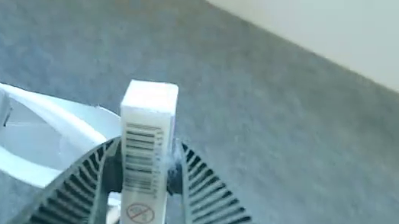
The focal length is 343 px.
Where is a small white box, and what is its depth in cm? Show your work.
Position in the image: (147, 152)
Edges: (122, 162), (171, 165)
Apparent size = √((171 − 122)² + (165 − 162)²) = 49 px
Actual size ≈ 1.7 cm
Depth = focal length × actual size ÷ apparent size = 343 × 1.7 ÷ 49 = 11.9 cm
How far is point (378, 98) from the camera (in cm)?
45.3
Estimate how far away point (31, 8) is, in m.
0.554
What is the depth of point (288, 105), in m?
0.441
